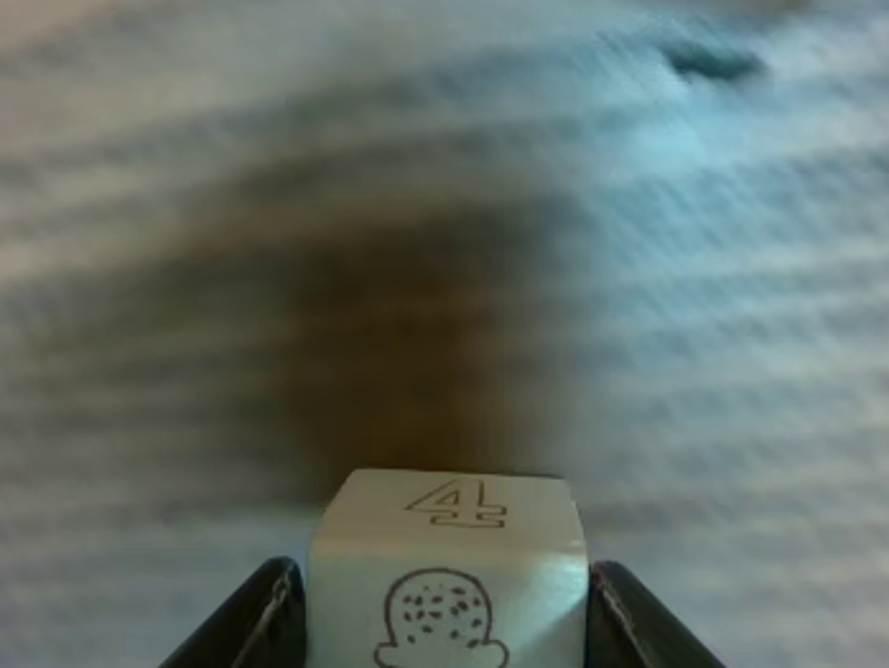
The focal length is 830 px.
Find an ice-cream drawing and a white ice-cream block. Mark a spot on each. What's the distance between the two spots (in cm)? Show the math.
Ice-cream drawing: pixel (439, 651), depth ≈ 8.7 cm
White ice-cream block: pixel (444, 564), depth ≈ 8.6 cm
Difference in the image plane ≈ 0.9 cm
Depth difference = 8.7 - 8.6 = 0.1 cm
Total distance = √(difference in the image plane² + depth difference²) = √(0.9² + 0.1²) = 0.9 cm
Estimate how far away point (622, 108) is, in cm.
11.3
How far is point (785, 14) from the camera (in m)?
0.111
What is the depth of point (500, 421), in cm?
11.6
